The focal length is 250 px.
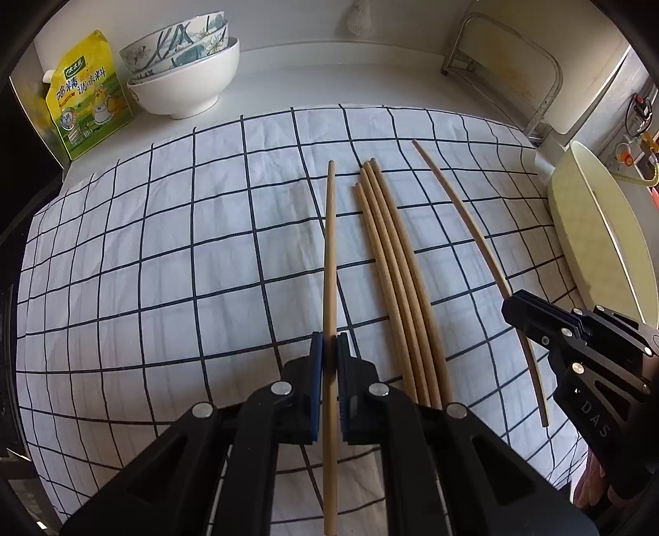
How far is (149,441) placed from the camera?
0.107m

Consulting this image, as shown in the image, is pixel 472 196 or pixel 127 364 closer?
pixel 127 364

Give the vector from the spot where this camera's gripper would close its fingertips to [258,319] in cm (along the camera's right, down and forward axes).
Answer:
(-4.2, -0.9, 1.5)

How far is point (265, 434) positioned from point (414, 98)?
382 mm

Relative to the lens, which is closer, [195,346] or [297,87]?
[195,346]

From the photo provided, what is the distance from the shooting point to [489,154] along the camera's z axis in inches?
8.99

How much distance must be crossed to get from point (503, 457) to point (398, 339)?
0.344 feet

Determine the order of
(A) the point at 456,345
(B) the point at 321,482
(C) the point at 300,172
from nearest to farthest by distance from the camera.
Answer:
1. (B) the point at 321,482
2. (A) the point at 456,345
3. (C) the point at 300,172

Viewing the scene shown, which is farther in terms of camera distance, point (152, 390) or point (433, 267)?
point (433, 267)

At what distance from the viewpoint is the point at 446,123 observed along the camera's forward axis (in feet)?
0.709

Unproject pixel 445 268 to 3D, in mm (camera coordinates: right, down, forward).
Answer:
(85, -6, 171)

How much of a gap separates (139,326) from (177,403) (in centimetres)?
5.9

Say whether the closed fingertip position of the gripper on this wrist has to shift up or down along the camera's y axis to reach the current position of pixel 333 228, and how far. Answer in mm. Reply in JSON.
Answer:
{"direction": "up", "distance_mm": 64}

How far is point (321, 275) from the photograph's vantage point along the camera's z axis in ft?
0.522

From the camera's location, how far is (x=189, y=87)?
0.168 metres

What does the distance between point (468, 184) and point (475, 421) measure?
220mm

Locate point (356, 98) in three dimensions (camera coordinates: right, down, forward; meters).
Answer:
(0.034, -0.218, 0.253)

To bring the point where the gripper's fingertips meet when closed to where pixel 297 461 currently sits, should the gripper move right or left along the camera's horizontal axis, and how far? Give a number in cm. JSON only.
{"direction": "left", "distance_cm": 1.8}

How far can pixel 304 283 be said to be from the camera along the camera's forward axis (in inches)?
6.16

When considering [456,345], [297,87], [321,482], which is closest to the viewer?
[321,482]

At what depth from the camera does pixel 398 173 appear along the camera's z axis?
201 millimetres

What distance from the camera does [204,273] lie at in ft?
0.503

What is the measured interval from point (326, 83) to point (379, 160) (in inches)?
6.76

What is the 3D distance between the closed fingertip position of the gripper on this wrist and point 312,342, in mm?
20

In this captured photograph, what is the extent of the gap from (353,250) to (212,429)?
0.446 feet

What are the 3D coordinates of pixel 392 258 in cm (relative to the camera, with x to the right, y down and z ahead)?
(4.3, -1.2, 16.4)

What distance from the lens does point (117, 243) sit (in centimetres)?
15.4
